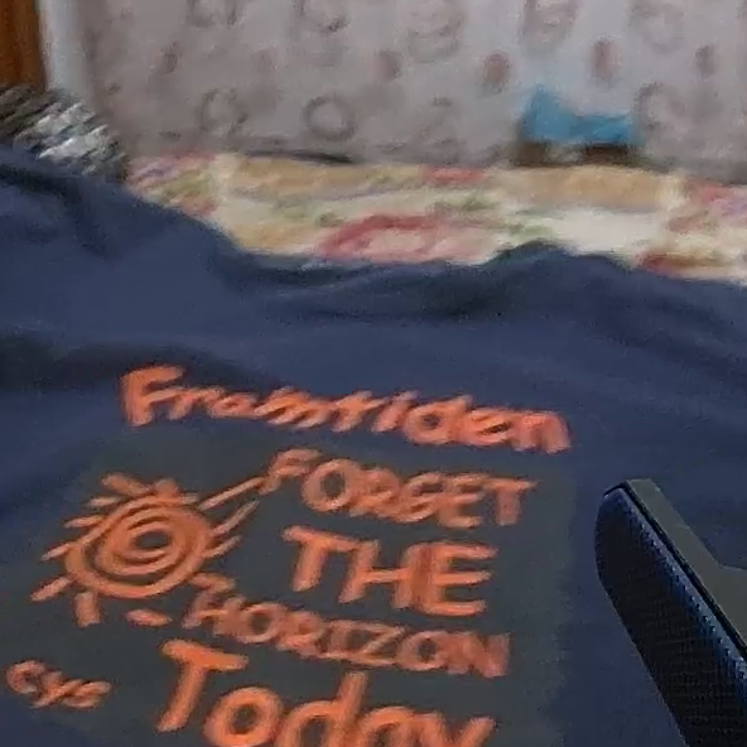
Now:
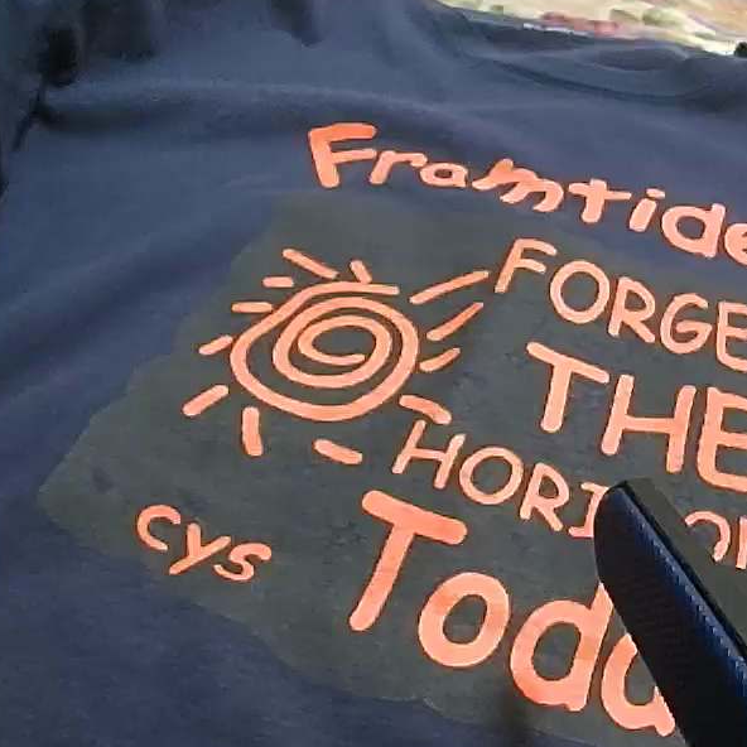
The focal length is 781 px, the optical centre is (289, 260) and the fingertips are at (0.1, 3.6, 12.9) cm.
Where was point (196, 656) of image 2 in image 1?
out of view
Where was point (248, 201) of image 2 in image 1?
[74, 441]
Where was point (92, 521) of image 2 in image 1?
out of view
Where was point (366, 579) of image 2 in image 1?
[170, 698]
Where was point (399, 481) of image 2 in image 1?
[192, 632]
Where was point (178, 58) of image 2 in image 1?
[11, 313]
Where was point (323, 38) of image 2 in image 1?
[131, 288]
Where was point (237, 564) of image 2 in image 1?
[82, 696]
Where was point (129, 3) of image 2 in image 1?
out of view
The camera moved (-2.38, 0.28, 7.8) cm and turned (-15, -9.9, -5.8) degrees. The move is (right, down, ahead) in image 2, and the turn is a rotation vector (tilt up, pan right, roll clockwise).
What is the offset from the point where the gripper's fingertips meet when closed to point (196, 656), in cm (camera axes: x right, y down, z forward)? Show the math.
In image 1: out of view, so can't triangulate
Depth by eye ~ 14.2 cm
Right of the camera ~ -1.9 cm
Down from the camera ~ 8.0 cm
Offset = (right, down, depth) - fingertips = (-1.9, 8.0, 14.2) - (0.1, 3.6, 12.9) = (-2.0, 4.4, 1.3) cm
Would closing now pinch that exact spot? no
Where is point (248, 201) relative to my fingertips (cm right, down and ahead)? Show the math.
In image 1: (74, 441)
Lens distortion: too large to triangulate
Depth by eye ~ 27.0 cm
Right of the camera = (x - centre x) * depth / focal length = (248 - 289) * 27.0 / 781 = -1.4 cm
Down from the camera = (y - centre y) * depth / focal length = (201 - 260) * 27.0 / 781 = -2.0 cm
Offset = (right, down, depth) - fingertips = (-1.4, -2.0, 27.0) - (0.1, 3.6, 12.9) = (-1.5, -5.6, 14.1) cm
Would closing now pinch that exact spot? no
